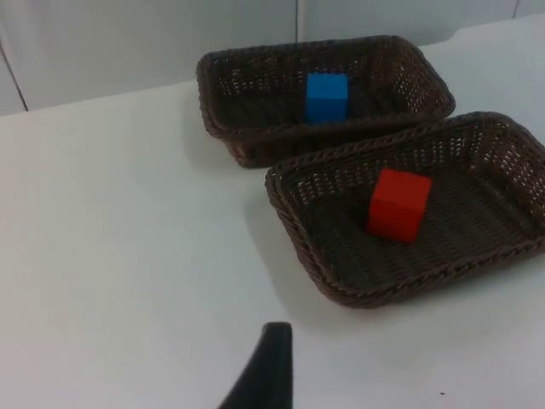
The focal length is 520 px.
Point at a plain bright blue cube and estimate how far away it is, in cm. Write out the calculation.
Position in the image: (326, 106)
Endpoints: (306, 98), (347, 98)
Apparent size = 347 - 306 = 41 px
Physical size ≈ 4.7 cm
Depth = focal length × physical size / apparent size = 520 × 4.7 / 41 = 59.6 cm
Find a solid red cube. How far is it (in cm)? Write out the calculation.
Position in the image: (400, 195)
Endpoints: (389, 238), (406, 172)
Apparent size = √((406 - 389)² + (238 - 172)²) = 68 px
Physical size ≈ 6.8 cm
Depth = focal length × physical size / apparent size = 520 × 6.8 / 68 = 52.0 cm
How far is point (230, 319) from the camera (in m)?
0.48
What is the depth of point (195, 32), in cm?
72.9
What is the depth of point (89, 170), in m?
0.64
